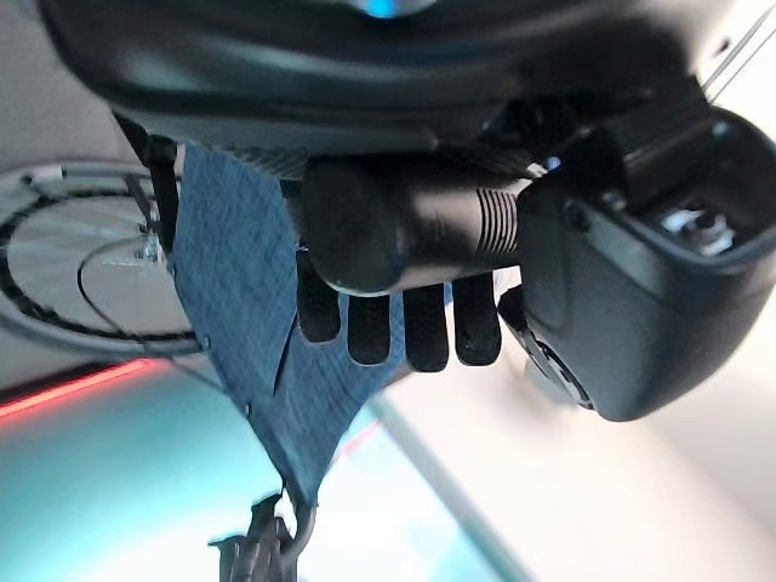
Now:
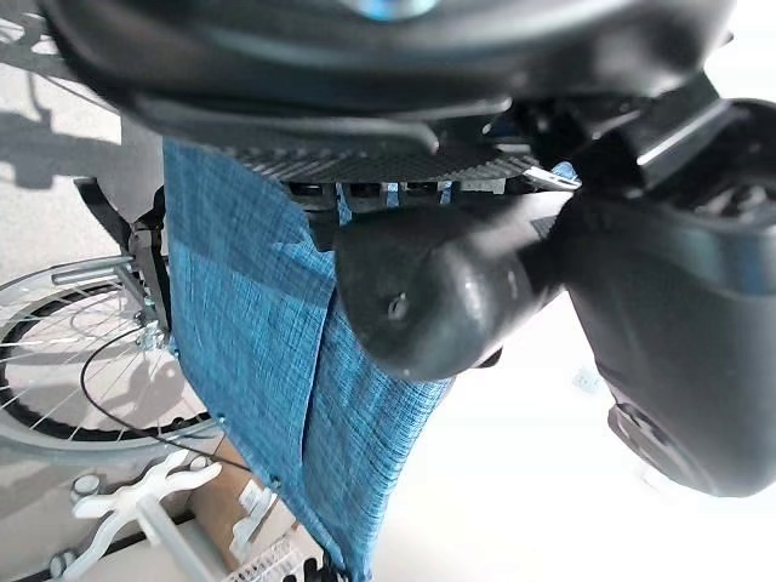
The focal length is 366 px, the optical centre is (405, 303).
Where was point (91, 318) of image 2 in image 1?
[95, 219]
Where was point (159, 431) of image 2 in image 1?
[145, 337]
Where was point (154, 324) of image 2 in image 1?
[156, 237]
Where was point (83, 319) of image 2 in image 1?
[87, 218]
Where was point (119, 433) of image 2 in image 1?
[110, 332]
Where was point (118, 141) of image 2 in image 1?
hidden
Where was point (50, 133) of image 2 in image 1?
hidden
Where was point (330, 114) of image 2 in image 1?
on the gripper
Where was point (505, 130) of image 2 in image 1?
on the gripper
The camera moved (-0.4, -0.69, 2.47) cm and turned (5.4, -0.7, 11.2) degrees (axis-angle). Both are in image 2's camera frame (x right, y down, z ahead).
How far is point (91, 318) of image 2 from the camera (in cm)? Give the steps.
In image 1: (95, 219)
Lens distortion: small
With the camera's turn undone = (95, 219) rotated by (-5.4, 0.7, -11.2) degrees = (99, 315)
Parallax in x = 99 - 91 = 8 px, too small to triangulate
Depth: about 66.0 cm
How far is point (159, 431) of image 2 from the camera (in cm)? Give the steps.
In image 1: (145, 337)
Lens distortion: small
With the camera's turn undone = (145, 337) rotated by (-5.4, 0.7, -11.2) degrees = (162, 422)
Parallax in y = 422 - 431 = -9 px, too small to triangulate
Depth: about 50.4 cm
